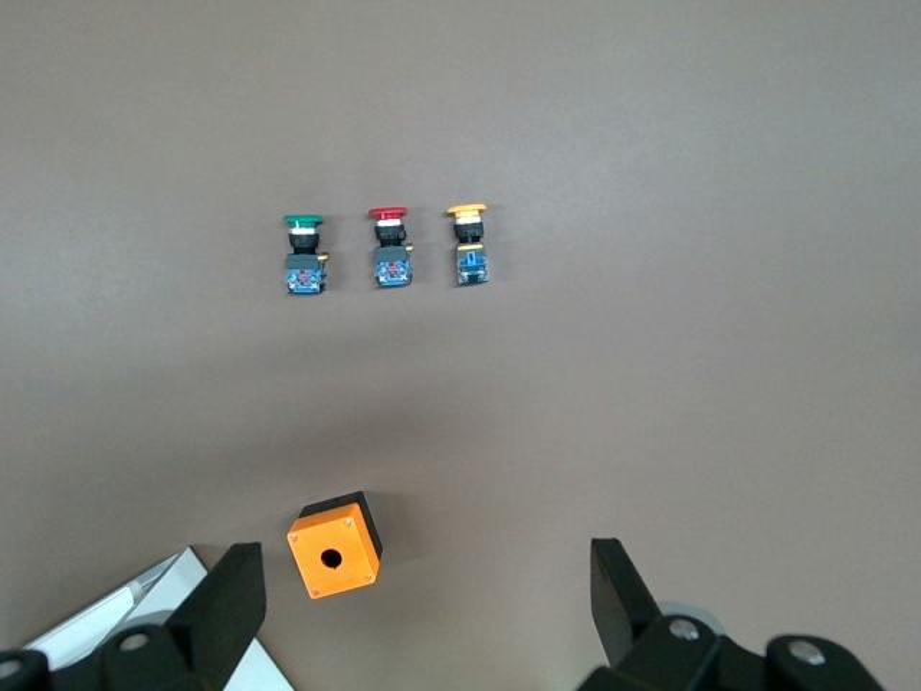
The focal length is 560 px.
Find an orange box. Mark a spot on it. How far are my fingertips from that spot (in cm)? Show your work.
Where the fingertips would meet: pixel (427, 550), depth ≈ 16.4 cm
Orange box: pixel (333, 546), depth ≈ 56.9 cm
Ahead = object depth − fingertip depth = 56.9 − 16.4 = 40.5 cm
Right of the fingertips ≈ -12.3 cm
Down from the fingertips ≈ 14.4 cm
Straight-line distance = √(ahead² + right² + down²) = √(40.5² + (-12.3)² + 14.4²) = 44.7 cm
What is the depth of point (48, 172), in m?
0.562
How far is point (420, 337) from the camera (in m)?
0.593
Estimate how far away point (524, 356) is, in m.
0.596
